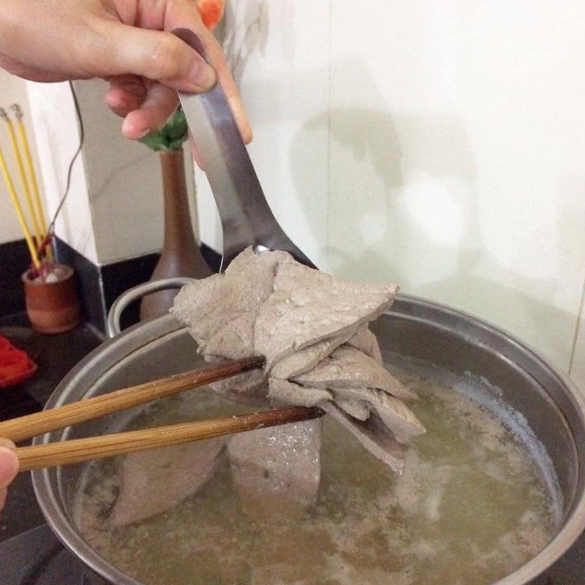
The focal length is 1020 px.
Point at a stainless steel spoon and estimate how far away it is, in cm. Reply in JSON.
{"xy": [232, 171], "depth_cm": 65.6}
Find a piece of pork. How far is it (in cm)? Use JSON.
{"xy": [314, 310], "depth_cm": 58.2}
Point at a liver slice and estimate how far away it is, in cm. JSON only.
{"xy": [162, 478], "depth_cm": 63.2}
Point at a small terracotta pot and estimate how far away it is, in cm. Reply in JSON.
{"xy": [53, 302], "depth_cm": 101.0}
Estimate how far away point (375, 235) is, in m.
0.783
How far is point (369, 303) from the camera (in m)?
0.580
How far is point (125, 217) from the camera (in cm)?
96.9
